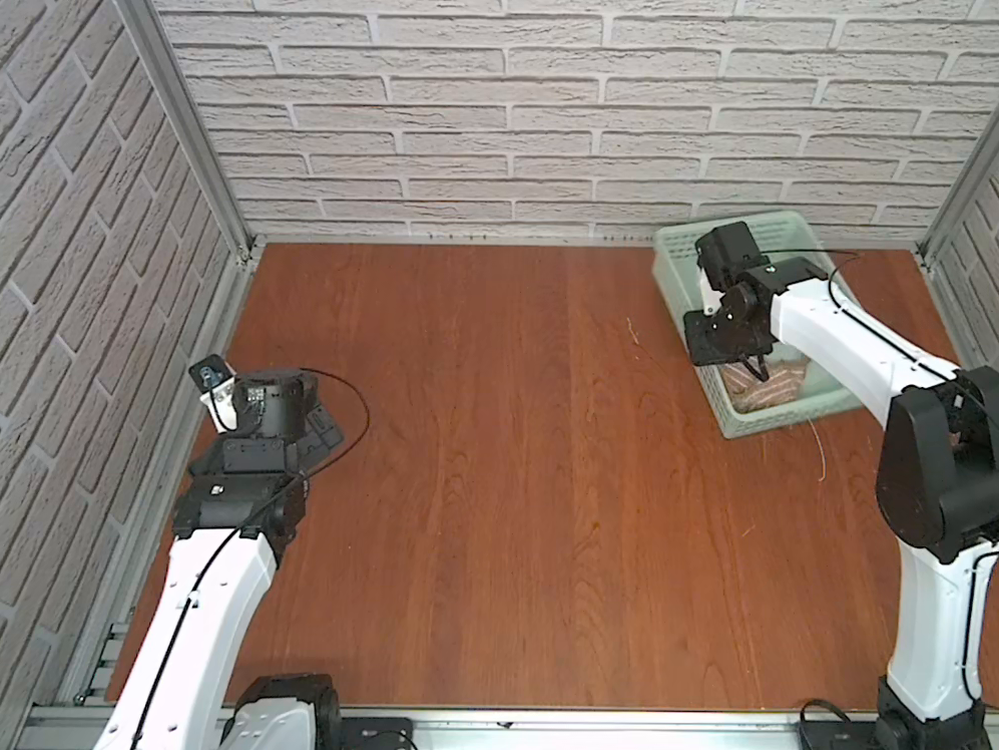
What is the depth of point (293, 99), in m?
1.057
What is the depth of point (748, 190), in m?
1.193
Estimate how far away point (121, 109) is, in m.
0.927
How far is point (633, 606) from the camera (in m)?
0.862
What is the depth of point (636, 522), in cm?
92.9
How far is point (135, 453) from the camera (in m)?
0.971
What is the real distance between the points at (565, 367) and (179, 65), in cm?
69.0
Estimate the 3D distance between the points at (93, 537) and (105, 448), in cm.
10.7
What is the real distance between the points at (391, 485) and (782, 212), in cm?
74.9
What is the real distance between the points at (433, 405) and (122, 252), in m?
0.447
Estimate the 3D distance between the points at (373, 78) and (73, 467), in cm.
62.5
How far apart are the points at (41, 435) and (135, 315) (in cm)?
22.0
